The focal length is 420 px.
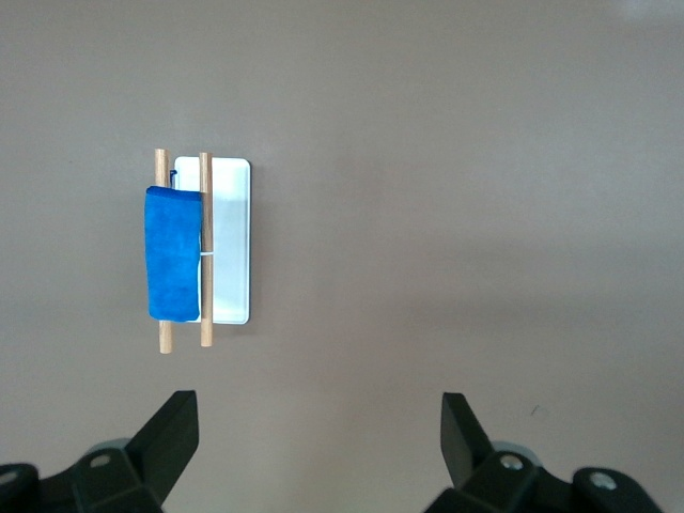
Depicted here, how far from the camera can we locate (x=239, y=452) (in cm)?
65.6

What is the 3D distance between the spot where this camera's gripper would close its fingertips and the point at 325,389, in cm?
49.7

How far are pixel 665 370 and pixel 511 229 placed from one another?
1.093 ft

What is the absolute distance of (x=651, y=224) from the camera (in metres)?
0.61

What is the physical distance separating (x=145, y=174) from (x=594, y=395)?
76.0 cm

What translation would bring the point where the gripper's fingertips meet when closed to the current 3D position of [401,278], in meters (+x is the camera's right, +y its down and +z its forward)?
(0.093, -0.036, 0.453)

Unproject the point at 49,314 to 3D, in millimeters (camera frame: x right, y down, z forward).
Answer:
(-451, 82, 626)

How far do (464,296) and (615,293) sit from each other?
0.751ft

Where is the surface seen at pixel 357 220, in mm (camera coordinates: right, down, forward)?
(18, -59, 606)

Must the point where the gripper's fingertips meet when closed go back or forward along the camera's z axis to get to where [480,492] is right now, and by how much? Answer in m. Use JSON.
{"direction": "back", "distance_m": 0.073}

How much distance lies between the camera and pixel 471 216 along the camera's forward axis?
1.985 ft

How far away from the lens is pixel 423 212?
23.79 inches

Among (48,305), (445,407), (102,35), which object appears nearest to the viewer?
(445,407)

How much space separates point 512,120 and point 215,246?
1.523 feet

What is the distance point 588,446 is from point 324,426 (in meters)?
0.42

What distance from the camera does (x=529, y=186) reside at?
59.9 cm

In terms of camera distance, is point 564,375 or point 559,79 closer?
point 559,79

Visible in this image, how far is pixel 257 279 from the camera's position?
0.62 m

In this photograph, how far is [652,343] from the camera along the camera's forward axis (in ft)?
2.07

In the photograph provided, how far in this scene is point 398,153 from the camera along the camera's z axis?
59.3cm

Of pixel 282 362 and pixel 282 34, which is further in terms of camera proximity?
pixel 282 362

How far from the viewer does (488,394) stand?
642mm

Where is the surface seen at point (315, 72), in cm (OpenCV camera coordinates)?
(-4.1, -26.5, 57.8)

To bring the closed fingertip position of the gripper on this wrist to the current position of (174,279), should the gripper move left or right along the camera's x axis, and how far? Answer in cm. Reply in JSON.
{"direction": "left", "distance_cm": 18.7}

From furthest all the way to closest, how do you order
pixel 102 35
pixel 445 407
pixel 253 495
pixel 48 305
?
pixel 253 495 > pixel 48 305 > pixel 102 35 > pixel 445 407

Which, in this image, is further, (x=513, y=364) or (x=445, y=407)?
(x=513, y=364)

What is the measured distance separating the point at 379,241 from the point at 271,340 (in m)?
0.22
